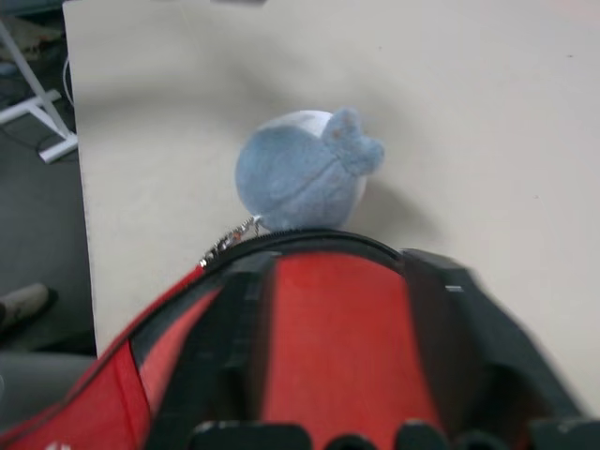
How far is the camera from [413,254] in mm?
95

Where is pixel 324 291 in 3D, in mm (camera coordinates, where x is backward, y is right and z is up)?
(-197, 16, -35)

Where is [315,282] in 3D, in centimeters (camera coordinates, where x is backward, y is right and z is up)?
(-20.0, 1.1, -3.1)

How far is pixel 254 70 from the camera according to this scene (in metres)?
0.37

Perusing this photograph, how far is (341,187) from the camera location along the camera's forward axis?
194mm

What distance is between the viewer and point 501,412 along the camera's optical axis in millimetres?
63

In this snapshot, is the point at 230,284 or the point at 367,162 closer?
the point at 230,284

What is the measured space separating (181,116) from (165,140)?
0.03 metres

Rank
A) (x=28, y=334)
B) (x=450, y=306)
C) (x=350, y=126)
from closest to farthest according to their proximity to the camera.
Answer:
(x=450, y=306) < (x=350, y=126) < (x=28, y=334)

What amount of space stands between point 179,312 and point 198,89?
238mm

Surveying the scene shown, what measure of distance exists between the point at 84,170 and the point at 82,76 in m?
0.15

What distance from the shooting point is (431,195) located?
0.26 m

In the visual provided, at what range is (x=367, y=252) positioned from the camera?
0.701 feet

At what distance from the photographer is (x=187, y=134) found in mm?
311

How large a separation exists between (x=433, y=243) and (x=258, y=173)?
120 millimetres

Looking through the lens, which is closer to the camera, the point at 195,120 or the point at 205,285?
the point at 205,285

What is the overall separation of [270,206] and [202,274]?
0.05 metres

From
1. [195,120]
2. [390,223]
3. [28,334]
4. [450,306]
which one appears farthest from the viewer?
[28,334]

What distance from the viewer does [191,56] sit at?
0.39m

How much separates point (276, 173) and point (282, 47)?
26.0 cm

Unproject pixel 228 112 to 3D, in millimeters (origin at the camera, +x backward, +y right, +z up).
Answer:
(-327, -60, 100)

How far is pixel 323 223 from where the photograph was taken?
0.691 ft

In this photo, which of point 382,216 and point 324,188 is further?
point 382,216
